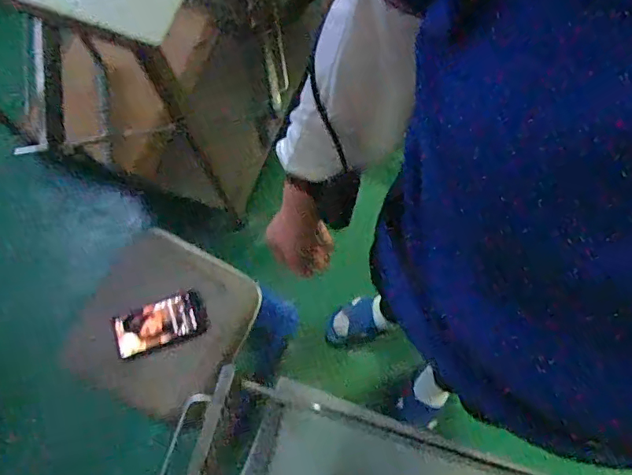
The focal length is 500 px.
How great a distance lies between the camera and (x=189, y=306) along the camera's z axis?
0.941m

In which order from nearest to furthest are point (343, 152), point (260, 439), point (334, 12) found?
point (334, 12), point (343, 152), point (260, 439)

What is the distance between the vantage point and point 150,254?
3.167 ft

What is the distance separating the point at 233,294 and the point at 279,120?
39.2cm

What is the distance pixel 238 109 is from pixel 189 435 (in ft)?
2.018

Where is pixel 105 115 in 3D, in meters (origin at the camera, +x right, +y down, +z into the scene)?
(-0.400, -0.232, 0.949)

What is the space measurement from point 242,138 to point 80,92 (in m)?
0.325

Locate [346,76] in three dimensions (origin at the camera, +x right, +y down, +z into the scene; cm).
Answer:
(2.4, -12.5, 38.9)

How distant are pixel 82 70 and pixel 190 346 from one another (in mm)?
518

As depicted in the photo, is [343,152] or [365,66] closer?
[365,66]

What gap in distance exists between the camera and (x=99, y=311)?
91.1 centimetres

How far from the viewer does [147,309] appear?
36.63 inches

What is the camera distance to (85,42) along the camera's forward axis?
77.8cm

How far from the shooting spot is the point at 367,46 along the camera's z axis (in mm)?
362

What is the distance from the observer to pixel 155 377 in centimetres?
90.7

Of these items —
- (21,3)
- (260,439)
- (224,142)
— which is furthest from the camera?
(224,142)

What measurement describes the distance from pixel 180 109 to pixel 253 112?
15.4 centimetres

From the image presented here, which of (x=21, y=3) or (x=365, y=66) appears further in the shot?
(x=21, y=3)

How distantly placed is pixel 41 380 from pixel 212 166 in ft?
1.822

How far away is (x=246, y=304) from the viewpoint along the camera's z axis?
3.162 feet

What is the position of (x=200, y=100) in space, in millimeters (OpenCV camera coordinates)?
(-220, -261, 950)

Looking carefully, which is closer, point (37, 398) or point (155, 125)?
point (37, 398)

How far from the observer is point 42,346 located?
0.862 m
